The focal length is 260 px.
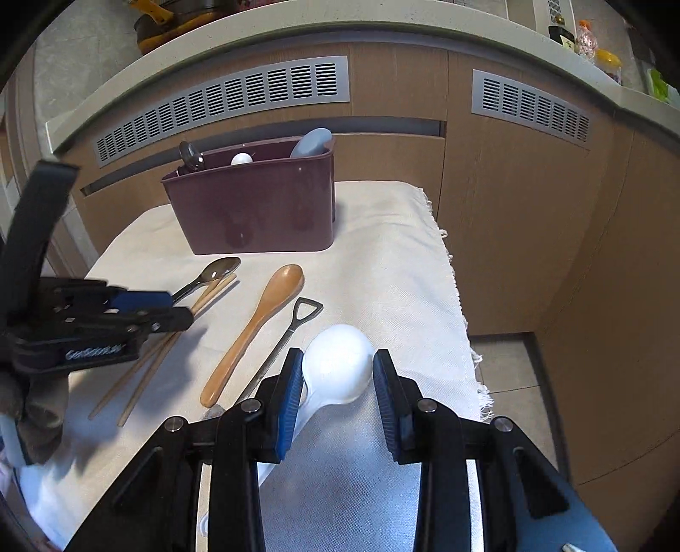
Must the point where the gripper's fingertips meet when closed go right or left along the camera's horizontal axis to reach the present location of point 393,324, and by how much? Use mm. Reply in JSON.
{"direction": "right", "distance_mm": 39}

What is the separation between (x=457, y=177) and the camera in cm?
38.2

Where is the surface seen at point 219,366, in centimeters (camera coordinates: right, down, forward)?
(-8.7, 5.7, 17.2)

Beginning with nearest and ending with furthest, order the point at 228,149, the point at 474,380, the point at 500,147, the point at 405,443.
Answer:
the point at 405,443 → the point at 474,380 → the point at 228,149 → the point at 500,147

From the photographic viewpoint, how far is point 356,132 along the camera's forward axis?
358 mm

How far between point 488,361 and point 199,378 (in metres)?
0.789

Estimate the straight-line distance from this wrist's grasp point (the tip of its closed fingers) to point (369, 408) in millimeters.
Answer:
42

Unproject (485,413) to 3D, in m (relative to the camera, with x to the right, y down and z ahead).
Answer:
(0.098, 0.084, 0.142)

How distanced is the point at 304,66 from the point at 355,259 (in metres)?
0.309

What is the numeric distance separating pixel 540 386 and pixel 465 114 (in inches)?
30.60

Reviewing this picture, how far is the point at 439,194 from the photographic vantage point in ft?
1.340

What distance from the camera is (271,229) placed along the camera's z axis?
256 mm

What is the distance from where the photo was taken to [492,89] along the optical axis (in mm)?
265

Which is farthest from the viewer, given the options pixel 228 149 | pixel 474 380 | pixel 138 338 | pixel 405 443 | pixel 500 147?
pixel 500 147

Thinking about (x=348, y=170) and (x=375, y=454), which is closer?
(x=375, y=454)

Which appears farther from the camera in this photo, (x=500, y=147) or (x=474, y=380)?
(x=500, y=147)

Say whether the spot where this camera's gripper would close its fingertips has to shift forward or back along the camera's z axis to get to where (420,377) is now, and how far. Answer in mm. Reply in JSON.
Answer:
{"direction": "forward", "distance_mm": 25}

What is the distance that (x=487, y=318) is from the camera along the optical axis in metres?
0.610

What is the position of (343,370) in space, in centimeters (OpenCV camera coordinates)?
(0.2, 3.9, 12.1)

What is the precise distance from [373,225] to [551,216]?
16.49 inches

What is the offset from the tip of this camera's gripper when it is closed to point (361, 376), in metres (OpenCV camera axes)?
(0.010, 0.006, -0.007)

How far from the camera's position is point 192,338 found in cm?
19.6

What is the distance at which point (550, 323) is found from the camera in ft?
1.829

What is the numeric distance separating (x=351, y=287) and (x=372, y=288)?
19 millimetres

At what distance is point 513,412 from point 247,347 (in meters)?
0.745

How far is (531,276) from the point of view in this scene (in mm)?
500

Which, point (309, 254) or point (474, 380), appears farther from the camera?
point (309, 254)
